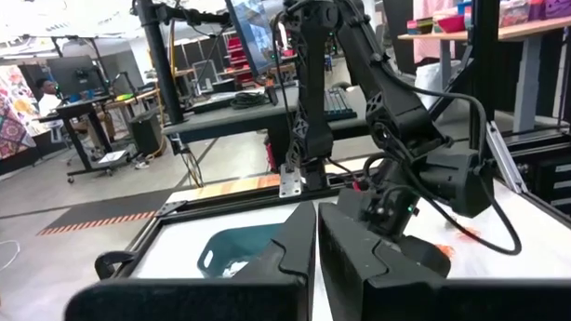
camera to the surface at (240, 130) distance pls
Report lengths in cm. Roughly is fine. 97 cm.
How far away does the surface at (168, 42) sit from the point where this was shot? Report lengths in cm. Roughly is fine. 96 cm.
Compute the depth of the surface at (567, 78) in camera coordinates. Report lengths in cm. Roughly is fine. 221 cm.
depth of the surface at (26, 257)
Report lengths in cm. Roughly is fine. 235 cm.
Is the surface at (410, 188) or is the surface at (51, 8) the farther one from the camera? The surface at (51, 8).
